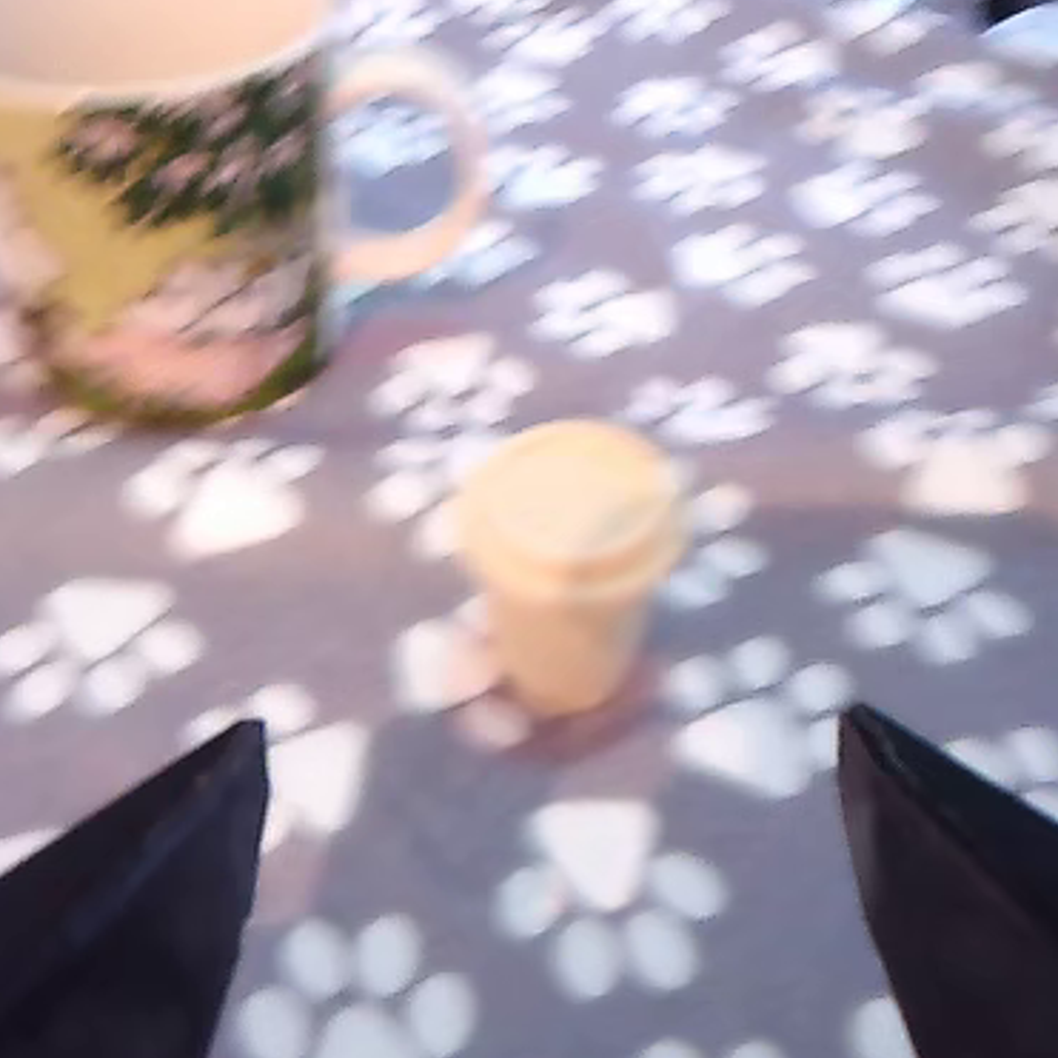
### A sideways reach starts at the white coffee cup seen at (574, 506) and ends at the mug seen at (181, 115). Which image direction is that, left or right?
left

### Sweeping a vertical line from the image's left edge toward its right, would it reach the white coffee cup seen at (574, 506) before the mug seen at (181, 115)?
no

